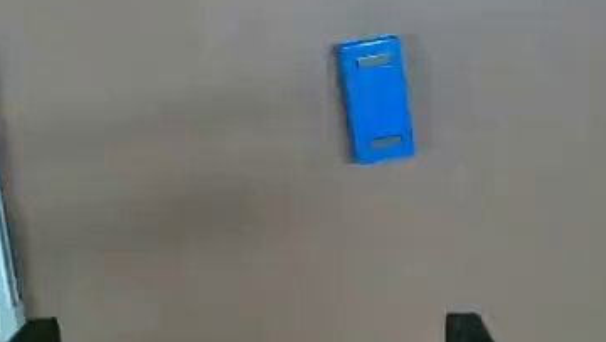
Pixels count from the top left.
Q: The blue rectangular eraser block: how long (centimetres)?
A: At full length, the blue rectangular eraser block measures close to 10.6 cm.
